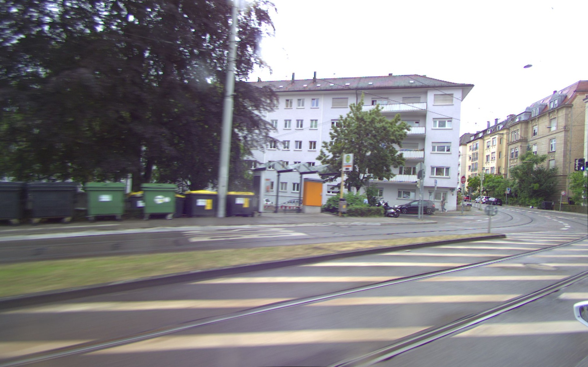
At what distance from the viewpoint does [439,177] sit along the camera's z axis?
3601 cm

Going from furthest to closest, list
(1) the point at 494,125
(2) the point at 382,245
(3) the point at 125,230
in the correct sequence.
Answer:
(1) the point at 494,125 > (3) the point at 125,230 > (2) the point at 382,245

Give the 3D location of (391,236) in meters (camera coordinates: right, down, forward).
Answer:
(3.05, 1.57, 9.63)

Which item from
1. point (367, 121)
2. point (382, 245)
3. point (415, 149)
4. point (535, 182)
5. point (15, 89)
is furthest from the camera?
point (535, 182)

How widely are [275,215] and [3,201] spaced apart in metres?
10.0

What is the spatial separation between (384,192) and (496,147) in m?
51.7

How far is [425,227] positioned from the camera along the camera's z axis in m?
14.1

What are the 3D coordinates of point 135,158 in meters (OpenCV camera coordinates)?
(-7.20, -1.17, 13.54)

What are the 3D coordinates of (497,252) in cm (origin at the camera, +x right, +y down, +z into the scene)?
(508, 162, 760)

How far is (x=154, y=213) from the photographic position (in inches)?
474

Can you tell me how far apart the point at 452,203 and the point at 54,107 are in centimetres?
3768

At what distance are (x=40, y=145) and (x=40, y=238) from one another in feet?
13.6

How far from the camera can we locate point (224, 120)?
1418 cm

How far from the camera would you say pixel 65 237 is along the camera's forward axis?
361 inches

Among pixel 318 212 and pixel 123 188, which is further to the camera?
pixel 318 212

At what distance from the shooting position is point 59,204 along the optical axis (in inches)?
411

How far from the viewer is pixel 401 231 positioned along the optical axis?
1199 centimetres

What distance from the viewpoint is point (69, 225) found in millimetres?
10126

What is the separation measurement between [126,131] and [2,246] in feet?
22.7

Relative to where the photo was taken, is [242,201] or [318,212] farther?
[318,212]

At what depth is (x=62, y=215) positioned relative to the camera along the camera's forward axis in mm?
10518

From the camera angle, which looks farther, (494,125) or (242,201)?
(494,125)

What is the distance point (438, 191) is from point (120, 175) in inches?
1374
